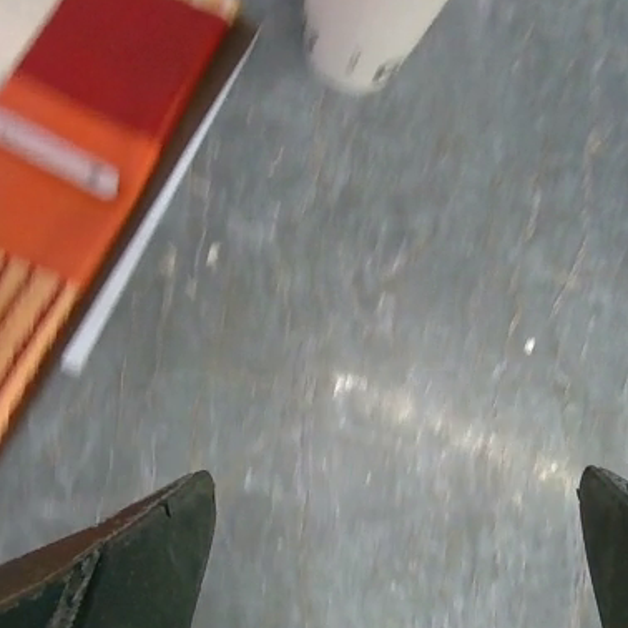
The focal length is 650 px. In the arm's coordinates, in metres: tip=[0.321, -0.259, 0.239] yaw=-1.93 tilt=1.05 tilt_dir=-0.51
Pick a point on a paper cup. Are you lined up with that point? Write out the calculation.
Paper cup: at (356, 39)
Spot straight below the gripper: (295, 491)
Error right in the image ≈ 0.022 m
Error up in the image ≈ 0.245 m
Image right, in the arm's axes = (cos(yaw), sin(yaw)) = (cos(-1.93), sin(-1.93)) = (-0.352, -0.936)
Image up, in the arm's axes = (-sin(yaw), cos(yaw)) = (0.936, -0.352)
Move = error right * image right + error up * image up = 0.022 * (-0.352, -0.936) + 0.245 * (0.936, -0.352) = (0.222, -0.107) m
Goal = tip + move = (0.321, -0.259) + (0.222, -0.107) = (0.543, -0.366) m
Distance to move = sqrt(0.222^2 + (-0.107)^2) = 0.246 m
Lined up (within 0.02 m)? 0.246 >= 0.02, so no
